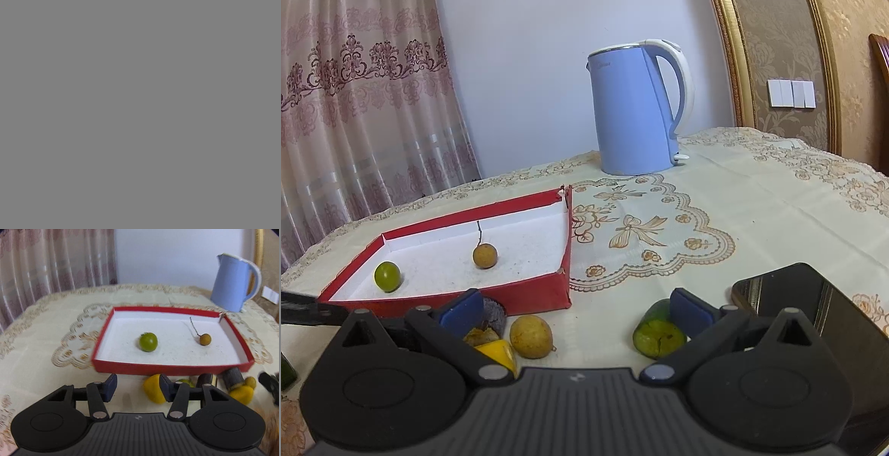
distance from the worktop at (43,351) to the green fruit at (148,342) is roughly 24.8 cm
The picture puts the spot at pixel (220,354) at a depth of 24.8 cm.
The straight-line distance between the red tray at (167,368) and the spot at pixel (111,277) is 132.2 cm.
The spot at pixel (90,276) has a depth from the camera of 100.3 cm.
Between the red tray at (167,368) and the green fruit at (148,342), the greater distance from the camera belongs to the green fruit.
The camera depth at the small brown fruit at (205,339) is 25.5 cm.
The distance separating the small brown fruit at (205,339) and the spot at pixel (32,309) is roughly 70.8 cm.
